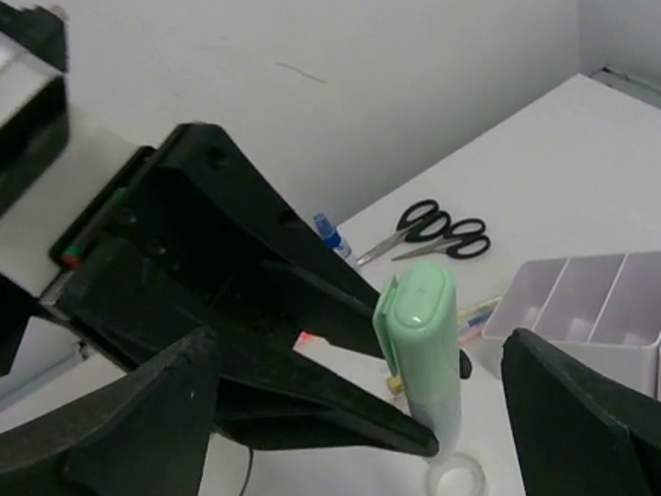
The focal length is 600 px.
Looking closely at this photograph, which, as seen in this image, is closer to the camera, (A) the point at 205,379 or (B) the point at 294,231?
(A) the point at 205,379

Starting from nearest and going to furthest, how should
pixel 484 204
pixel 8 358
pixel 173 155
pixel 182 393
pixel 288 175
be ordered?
1. pixel 182 393
2. pixel 173 155
3. pixel 8 358
4. pixel 484 204
5. pixel 288 175

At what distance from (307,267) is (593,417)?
0.13m

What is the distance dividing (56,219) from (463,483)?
425 millimetres

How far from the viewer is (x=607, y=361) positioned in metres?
0.42

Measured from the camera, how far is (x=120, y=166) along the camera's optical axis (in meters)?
0.20

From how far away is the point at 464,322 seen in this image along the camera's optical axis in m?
0.61

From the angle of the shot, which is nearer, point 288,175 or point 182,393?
point 182,393

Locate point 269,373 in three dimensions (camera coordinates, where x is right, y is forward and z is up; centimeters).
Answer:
(-1.9, 18.8, -3.9)

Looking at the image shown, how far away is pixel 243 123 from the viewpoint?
752 mm

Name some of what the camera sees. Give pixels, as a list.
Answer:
- blue-capped bottle (326, 232)
- clear tape ring (458, 484)

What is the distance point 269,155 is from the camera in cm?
79.2

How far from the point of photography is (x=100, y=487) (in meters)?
0.08

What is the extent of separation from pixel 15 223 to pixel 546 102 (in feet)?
2.51

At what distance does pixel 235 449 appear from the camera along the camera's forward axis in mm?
603

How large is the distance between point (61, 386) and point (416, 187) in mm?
505

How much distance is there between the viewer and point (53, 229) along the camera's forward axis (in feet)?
0.61

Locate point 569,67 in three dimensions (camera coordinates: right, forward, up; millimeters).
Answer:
(384, 933, 290)
